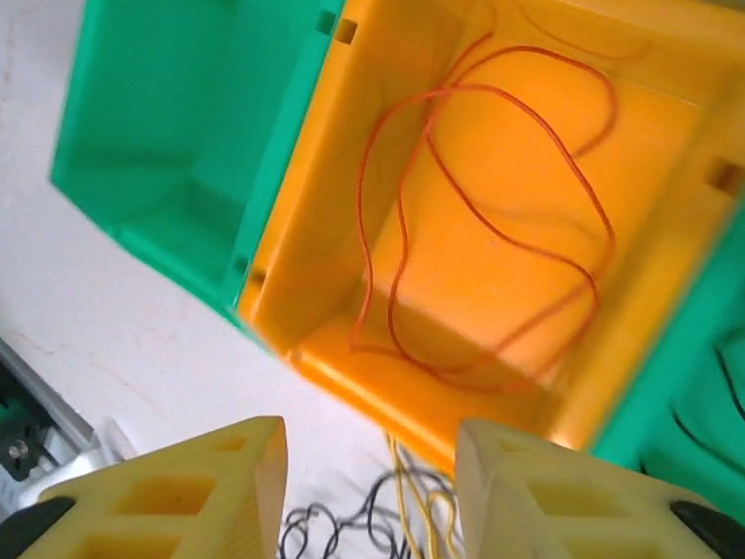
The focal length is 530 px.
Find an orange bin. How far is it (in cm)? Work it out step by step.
Position in the image: (703, 74)
Endpoints: (301, 135), (691, 273)
Span in the image = sqrt((691 - 301)^2 + (273 - 135)^2) = 414 px
Physical span: about 11.9 cm
Depth = focal length * physical span / span in the image = 530 * 11.9 / 414 = 15.2 cm
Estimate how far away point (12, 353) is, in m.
0.416
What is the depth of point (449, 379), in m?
0.239
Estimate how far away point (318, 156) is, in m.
0.174
